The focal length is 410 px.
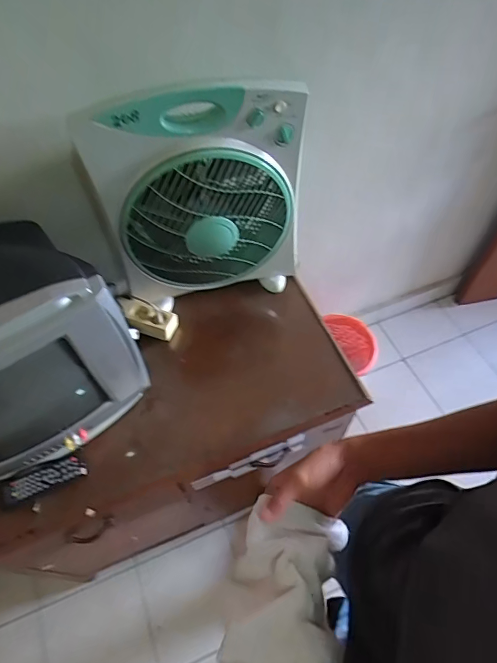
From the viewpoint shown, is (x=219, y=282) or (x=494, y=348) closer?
(x=219, y=282)

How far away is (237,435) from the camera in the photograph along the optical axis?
857 millimetres

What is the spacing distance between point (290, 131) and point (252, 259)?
0.277 metres

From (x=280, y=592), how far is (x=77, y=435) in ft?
1.655

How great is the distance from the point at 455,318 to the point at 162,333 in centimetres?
140.7

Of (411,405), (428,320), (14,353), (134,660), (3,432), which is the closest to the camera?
(14,353)

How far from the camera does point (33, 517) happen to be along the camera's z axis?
2.444 ft

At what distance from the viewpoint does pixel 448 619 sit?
304mm

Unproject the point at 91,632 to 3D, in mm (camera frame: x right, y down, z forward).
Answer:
(-456, 875, 1207)

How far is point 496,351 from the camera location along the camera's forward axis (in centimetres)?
173.8

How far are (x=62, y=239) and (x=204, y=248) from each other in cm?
27.2

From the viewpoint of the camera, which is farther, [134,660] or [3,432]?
[134,660]

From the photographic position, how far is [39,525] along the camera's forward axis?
746 millimetres

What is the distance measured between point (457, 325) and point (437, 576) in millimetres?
1643

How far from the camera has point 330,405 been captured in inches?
33.65

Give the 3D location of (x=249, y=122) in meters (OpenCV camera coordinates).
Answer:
(0.002, -0.351, 0.696)

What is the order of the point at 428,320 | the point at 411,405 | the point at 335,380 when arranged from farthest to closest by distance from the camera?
the point at 428,320, the point at 411,405, the point at 335,380

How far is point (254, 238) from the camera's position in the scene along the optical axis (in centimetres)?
85.0

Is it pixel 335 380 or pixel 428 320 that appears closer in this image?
pixel 335 380

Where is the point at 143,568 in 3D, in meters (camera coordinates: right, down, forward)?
(-0.329, 0.739, 1.295)

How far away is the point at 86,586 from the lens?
1263 millimetres

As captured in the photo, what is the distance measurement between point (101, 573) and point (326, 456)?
44.65 inches

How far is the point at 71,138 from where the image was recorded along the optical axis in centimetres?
65.0
